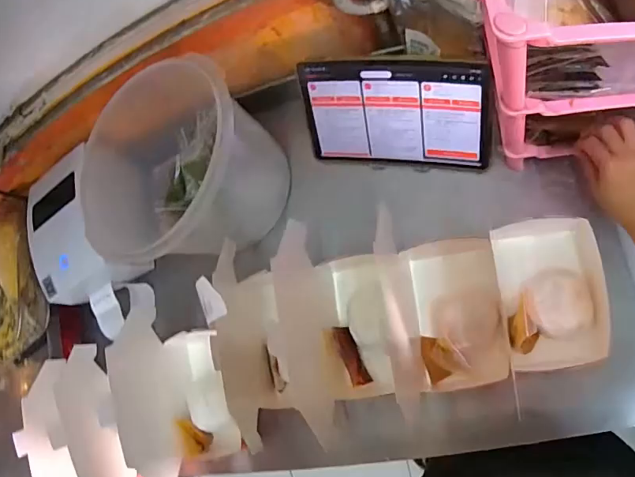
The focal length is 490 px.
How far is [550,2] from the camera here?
0.329 m

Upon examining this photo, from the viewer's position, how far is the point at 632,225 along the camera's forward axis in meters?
0.416

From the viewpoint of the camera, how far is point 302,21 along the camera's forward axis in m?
0.649

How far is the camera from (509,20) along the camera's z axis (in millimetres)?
313

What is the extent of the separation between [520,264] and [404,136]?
230 millimetres

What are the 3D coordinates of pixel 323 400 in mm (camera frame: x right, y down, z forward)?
(2, 210, 617)

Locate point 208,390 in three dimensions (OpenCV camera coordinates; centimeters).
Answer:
(-18.8, 23.1, 75.4)

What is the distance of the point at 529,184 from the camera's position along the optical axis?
605mm

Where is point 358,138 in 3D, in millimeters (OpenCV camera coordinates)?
(51, -138, 671)

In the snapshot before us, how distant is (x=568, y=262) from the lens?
0.546 metres

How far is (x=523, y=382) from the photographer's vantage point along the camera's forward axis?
0.569 meters

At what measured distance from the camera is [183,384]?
73.8 centimetres

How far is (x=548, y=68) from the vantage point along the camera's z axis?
0.440 m
